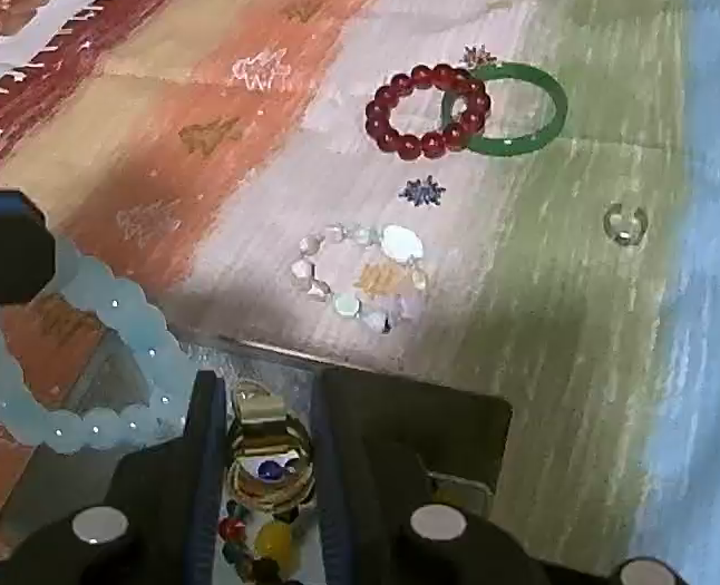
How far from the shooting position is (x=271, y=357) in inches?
8.99

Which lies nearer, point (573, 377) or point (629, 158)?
point (573, 377)

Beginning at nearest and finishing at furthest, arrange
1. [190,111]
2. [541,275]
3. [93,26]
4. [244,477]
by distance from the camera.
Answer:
[244,477], [541,275], [190,111], [93,26]

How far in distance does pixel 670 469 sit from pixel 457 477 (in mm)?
111

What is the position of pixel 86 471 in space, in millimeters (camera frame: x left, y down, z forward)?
(91, 63, 214)

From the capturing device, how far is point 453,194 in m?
0.34

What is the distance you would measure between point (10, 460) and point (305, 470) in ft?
0.69

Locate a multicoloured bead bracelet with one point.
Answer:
(279, 563)

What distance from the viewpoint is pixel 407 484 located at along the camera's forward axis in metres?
0.10

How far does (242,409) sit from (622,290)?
22.6 cm

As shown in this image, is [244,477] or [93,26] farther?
[93,26]

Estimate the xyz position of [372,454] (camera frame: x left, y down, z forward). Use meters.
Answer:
(-0.002, 0.024, 0.101)

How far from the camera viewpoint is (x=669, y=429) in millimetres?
254

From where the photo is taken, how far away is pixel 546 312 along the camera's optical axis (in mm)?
296

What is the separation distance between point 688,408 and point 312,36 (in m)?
0.33

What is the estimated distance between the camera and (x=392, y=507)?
0.09 metres

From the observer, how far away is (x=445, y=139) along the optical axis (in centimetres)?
36.8

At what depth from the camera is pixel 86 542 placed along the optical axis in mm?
74
